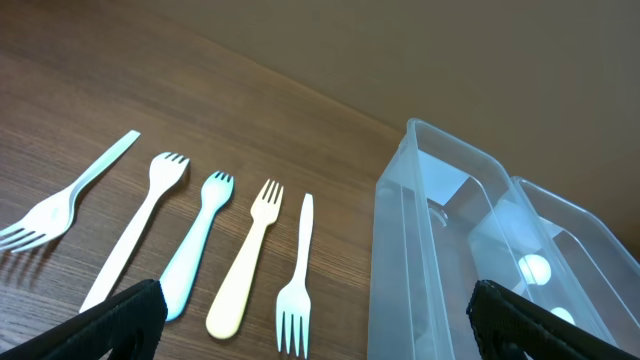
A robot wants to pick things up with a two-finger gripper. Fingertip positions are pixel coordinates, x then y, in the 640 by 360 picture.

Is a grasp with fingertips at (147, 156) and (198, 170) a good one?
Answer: Yes

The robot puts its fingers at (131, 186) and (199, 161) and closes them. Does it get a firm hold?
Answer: Yes

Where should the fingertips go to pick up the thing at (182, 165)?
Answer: [[122, 165], [202, 192]]

